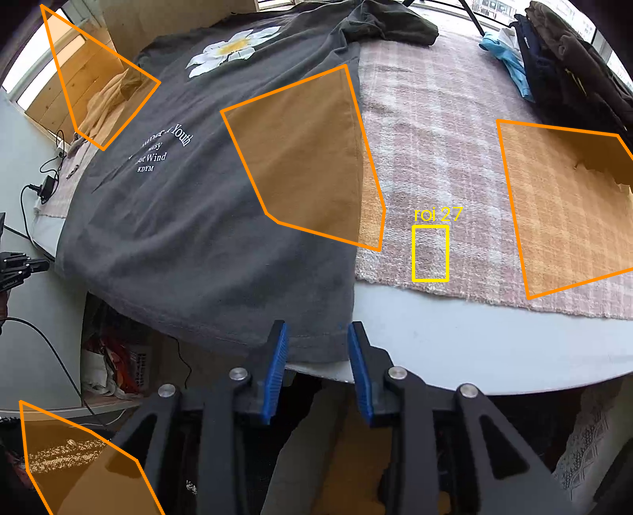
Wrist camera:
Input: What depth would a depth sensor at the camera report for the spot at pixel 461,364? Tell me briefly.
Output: Estimated at 0.167 m.
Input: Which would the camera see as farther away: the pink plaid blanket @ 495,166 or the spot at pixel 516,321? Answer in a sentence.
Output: The pink plaid blanket @ 495,166 is farther.
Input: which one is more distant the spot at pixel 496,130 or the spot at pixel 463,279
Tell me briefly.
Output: The spot at pixel 496,130, I'd say.
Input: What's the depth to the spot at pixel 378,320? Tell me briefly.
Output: Depth: 0.189 m.
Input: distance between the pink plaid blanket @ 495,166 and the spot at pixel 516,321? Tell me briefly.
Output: About 0.166 m.
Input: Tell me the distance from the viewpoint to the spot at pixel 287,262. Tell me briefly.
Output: Approximately 0.204 m.
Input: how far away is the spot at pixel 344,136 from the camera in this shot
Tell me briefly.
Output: Somewhere near 0.229 m.
